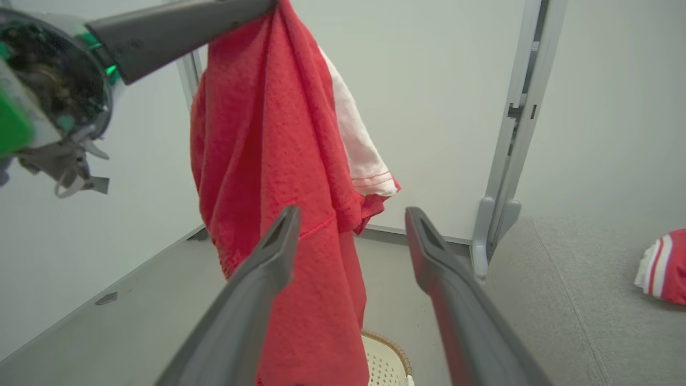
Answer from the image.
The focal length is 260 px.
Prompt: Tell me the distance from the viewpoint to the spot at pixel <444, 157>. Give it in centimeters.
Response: 76.0

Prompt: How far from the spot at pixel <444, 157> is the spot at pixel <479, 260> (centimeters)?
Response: 31.4

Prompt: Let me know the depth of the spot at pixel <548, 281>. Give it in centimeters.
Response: 35.7

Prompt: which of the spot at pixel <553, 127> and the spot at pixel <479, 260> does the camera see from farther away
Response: spot at pixel <479, 260>

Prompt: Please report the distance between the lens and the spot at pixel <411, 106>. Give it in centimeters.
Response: 73.5

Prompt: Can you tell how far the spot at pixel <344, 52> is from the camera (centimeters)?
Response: 73.5

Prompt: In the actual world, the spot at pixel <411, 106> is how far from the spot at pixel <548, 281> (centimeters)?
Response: 53.2

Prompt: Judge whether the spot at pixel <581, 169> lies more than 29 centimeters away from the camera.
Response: Yes.

